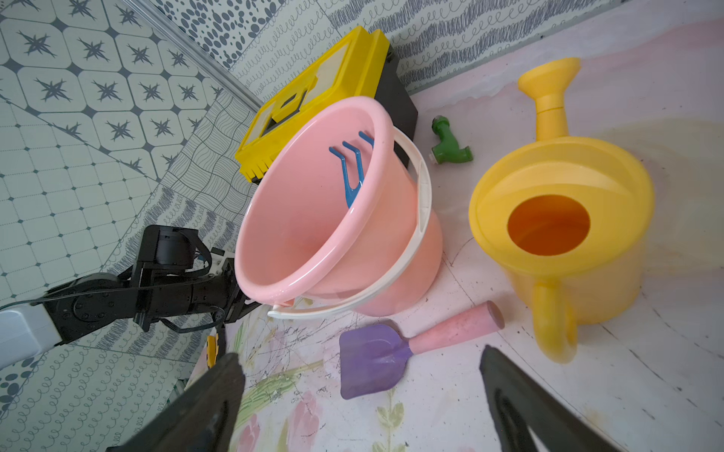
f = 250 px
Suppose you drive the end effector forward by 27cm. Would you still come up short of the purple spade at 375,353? no
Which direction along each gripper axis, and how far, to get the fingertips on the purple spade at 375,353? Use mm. It's 20mm right, 194mm down and 153mm forward.
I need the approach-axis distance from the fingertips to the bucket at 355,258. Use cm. 11.1cm or so.
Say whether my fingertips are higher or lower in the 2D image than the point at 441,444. In the 2D image, the fingertips appear higher than the point at 441,444.
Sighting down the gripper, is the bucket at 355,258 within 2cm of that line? no
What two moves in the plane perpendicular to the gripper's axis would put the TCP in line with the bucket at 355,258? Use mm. The gripper should go 4mm left and 30mm down.
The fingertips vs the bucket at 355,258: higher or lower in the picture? In the picture, the fingertips appear lower than the bucket at 355,258.
